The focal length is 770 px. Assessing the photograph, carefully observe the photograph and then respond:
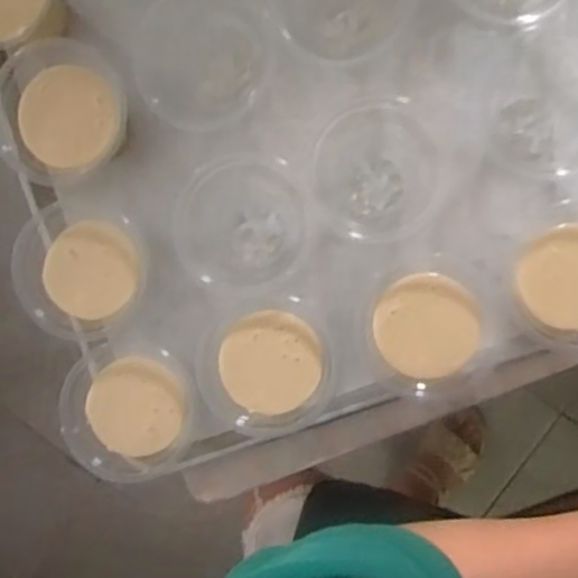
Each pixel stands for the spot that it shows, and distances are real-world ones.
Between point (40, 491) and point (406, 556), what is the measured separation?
119.5 cm

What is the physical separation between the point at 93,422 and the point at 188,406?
0.228 feet

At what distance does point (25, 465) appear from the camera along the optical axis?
1.448 m

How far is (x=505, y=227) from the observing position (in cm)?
56.3

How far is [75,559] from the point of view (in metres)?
1.482

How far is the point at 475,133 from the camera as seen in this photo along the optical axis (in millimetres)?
552

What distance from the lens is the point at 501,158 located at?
554 mm

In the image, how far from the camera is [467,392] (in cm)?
56.4

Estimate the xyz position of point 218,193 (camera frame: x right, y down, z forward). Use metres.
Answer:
(-0.053, -0.072, 0.584)

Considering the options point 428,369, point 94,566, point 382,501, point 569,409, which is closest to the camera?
point 428,369

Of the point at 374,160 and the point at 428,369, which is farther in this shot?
the point at 374,160

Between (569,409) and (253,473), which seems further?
(569,409)

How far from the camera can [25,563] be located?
1.434 m

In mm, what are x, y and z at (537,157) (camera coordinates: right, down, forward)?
(176, -93, 553)

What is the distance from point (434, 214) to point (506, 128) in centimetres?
7.8

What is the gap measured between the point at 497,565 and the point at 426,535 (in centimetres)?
4.2

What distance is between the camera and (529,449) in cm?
132.2

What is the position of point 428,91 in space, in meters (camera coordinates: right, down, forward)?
(0.099, -0.141, 0.557)

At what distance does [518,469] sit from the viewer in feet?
4.349

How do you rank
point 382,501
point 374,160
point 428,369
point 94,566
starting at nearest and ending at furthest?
point 428,369
point 374,160
point 382,501
point 94,566

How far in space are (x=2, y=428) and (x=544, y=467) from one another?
0.989 m

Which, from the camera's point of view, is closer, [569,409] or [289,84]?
[289,84]

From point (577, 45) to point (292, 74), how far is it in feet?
0.661
